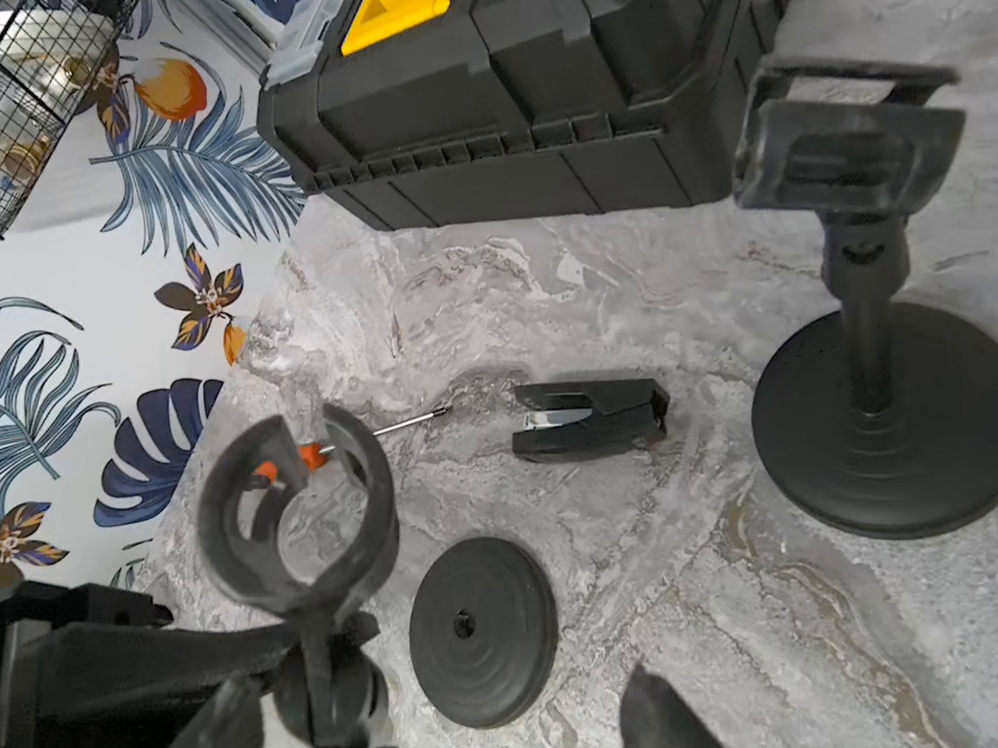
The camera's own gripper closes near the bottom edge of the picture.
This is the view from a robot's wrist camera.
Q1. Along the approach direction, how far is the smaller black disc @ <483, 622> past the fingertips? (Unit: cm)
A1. 22 centimeters

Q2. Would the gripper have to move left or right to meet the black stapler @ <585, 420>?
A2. Right

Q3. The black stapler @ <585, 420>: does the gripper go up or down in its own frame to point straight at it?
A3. Down

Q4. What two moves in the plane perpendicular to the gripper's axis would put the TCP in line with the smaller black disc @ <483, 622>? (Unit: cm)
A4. Right 2 centimeters / down 22 centimeters

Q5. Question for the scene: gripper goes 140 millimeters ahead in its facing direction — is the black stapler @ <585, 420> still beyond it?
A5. Yes

